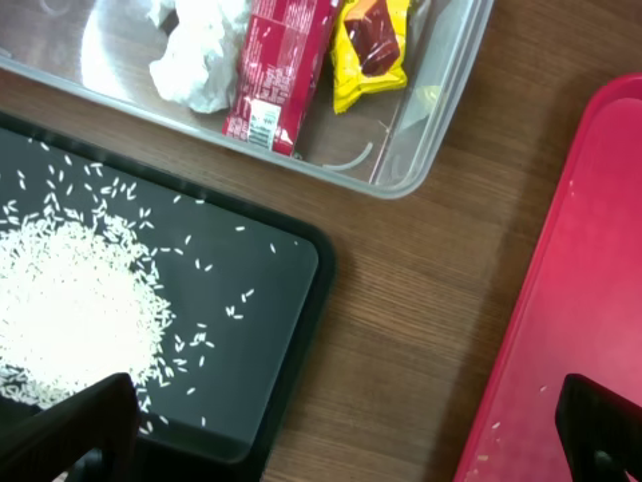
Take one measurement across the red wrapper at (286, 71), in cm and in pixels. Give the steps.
True size ~ 4.5 cm
Opposite edges: (242, 60), (315, 78)
Size in pixels = sqrt((315 - 242)**2 + (78 - 60)**2) = 75 px
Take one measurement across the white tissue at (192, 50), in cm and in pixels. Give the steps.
True size ~ 3.9 cm
Opposite edges: (167, 45), (237, 59)
Size in pixels = sqrt((237 - 167)**2 + (59 - 45)**2) = 71 px
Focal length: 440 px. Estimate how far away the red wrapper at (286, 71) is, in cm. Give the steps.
Depth = focal length * true size / size in pixels = 440 * 4.5 / 75 = 26.4 cm
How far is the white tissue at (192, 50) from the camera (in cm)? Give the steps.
Depth = focal length * true size / size in pixels = 440 * 3.9 / 71 = 24.2 cm
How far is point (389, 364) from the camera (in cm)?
31.0
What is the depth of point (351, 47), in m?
0.268
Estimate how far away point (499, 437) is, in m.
0.317
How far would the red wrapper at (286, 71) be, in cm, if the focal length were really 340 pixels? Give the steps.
Depth = focal length * true size / size in pixels = 340 * 4.5 / 75 = 20.4 cm
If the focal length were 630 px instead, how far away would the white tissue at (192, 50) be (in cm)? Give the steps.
Depth = focal length * true size / size in pixels = 630 * 3.9 / 71 = 34.6 cm
